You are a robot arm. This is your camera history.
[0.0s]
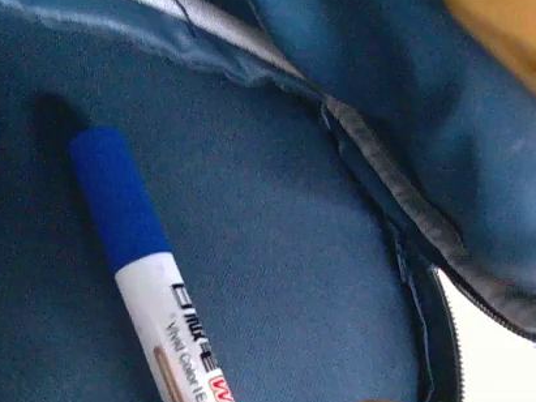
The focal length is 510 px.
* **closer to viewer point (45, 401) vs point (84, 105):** point (45, 401)
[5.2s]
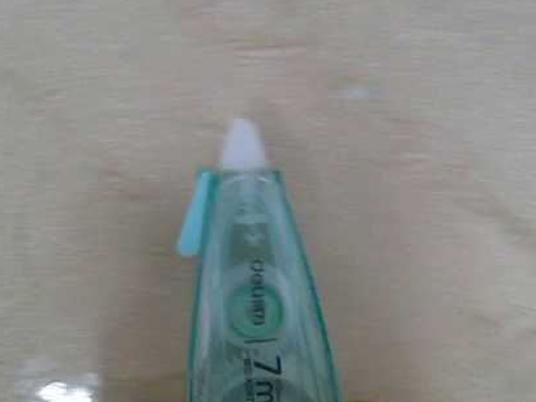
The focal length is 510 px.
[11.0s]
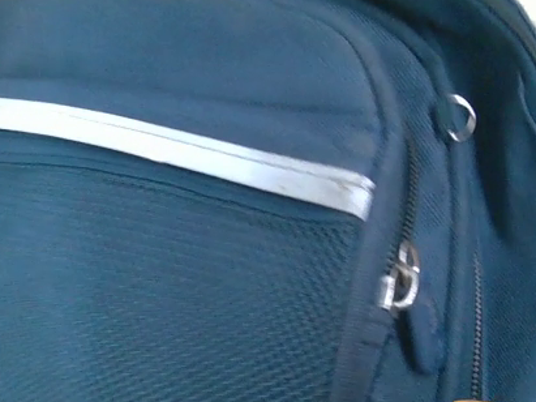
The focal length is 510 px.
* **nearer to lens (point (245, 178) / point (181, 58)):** point (245, 178)
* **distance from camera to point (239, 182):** 12.7 centimetres
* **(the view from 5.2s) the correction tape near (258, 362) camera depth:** 7.7 centimetres
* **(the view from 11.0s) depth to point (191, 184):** 13.1 centimetres
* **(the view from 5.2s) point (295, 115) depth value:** 9.4 centimetres
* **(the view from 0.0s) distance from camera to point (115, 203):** 11.8 centimetres
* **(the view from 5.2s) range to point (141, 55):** 9.3 centimetres
